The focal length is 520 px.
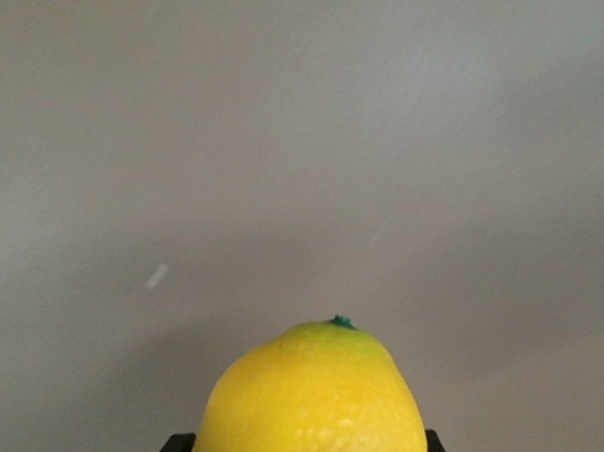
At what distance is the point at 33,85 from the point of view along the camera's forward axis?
0.261 m

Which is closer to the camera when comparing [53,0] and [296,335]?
[296,335]

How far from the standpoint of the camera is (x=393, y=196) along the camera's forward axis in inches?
10.56

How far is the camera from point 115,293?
0.887ft

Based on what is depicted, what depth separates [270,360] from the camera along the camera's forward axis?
0.128m

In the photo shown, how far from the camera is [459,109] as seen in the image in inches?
10.42

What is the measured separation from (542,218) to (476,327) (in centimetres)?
6.9

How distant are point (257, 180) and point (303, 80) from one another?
55mm

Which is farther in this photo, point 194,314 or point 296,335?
point 194,314

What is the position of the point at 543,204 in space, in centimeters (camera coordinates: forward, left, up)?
(26.9, -13.0, 1.2)

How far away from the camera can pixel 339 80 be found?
0.861ft

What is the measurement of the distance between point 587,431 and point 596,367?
0.040 meters

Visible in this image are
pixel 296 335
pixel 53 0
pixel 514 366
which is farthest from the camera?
pixel 514 366

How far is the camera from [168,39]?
10.22 inches

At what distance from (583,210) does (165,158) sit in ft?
0.728

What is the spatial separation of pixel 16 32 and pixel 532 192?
268mm

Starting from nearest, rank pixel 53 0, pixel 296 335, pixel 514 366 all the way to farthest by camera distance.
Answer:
pixel 296 335, pixel 53 0, pixel 514 366

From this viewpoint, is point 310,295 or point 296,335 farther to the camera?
point 310,295

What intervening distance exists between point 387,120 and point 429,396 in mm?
153

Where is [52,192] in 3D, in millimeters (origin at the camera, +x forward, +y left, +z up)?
(265, 124, 16)

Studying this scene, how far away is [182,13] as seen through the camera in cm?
25.9

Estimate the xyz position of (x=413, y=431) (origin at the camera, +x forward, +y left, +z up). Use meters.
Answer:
(0.123, -0.028, -0.051)

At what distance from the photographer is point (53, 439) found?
27.7cm
